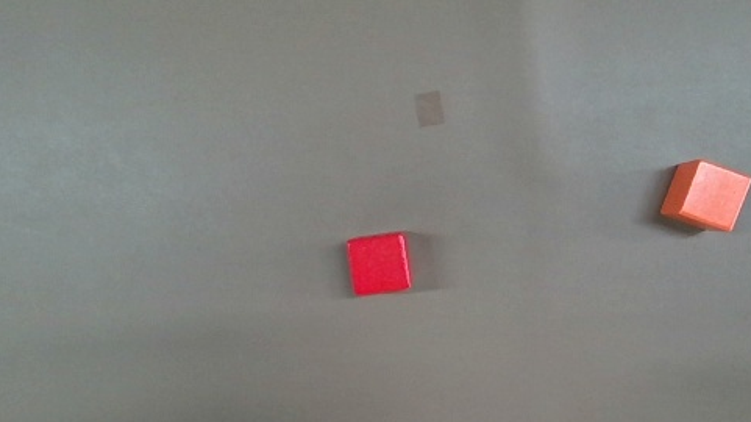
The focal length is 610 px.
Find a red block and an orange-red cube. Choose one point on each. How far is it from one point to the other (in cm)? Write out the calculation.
Red block: pixel (378, 257), depth ≈ 52.8 cm
Orange-red cube: pixel (708, 193), depth ≈ 51.3 cm
Difference across the image ≈ 28.7 cm
Depth difference = 52.8 - 51.3 = 1.5 cm
Straight-line distance = √(difference across the image² + depth difference²) = √(28.7² + 1.5²) = 28.7 cm
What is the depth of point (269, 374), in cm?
58.9
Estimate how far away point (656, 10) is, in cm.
53.6
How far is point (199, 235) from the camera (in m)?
0.570
